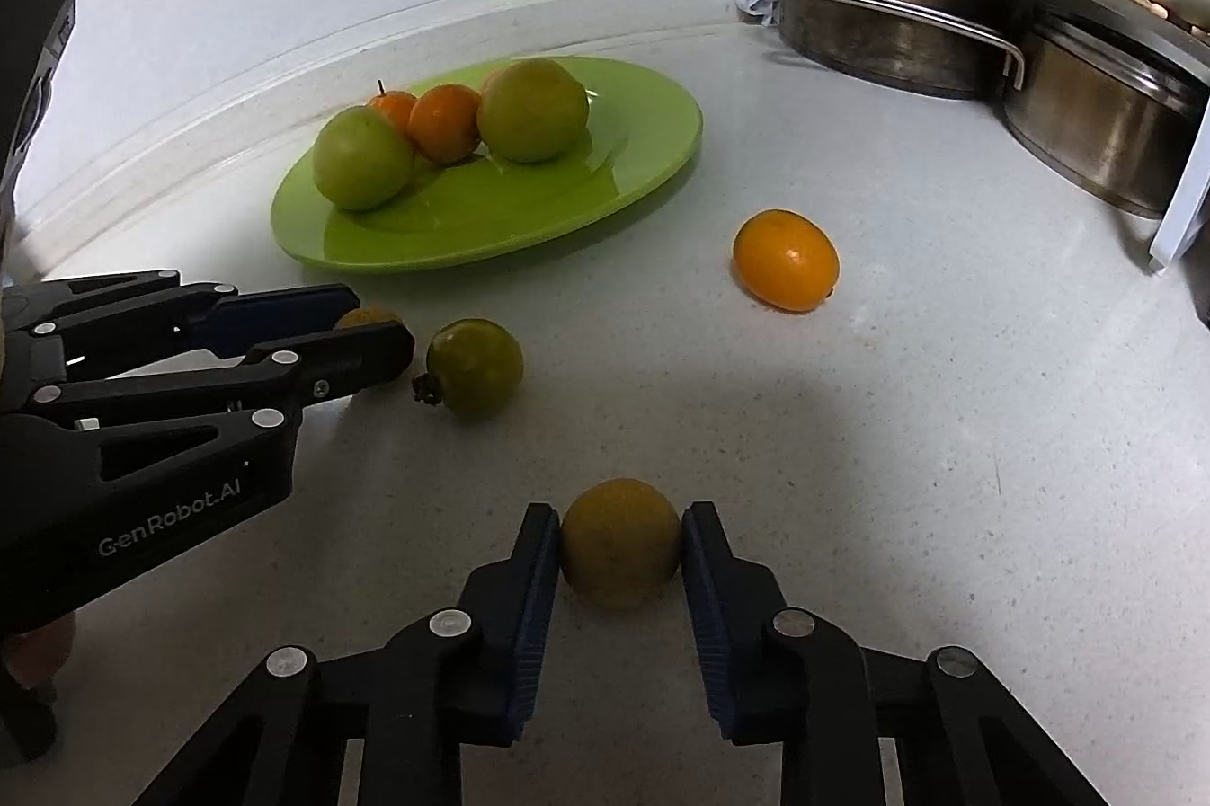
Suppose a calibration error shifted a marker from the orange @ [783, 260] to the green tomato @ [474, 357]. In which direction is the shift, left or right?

left

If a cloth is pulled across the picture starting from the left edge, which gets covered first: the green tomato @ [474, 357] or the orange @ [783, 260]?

the green tomato

